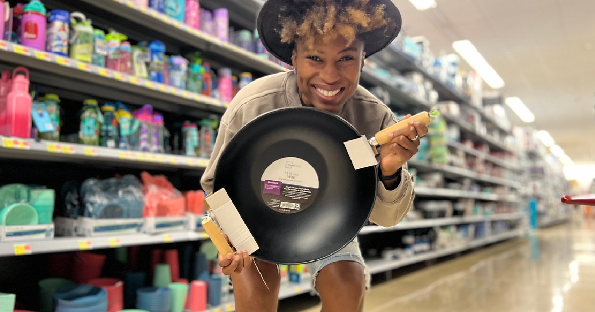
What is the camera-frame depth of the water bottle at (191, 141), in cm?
260.2
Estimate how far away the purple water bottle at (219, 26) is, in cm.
270.1
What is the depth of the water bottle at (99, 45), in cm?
213.5
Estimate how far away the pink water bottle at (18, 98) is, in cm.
180.1
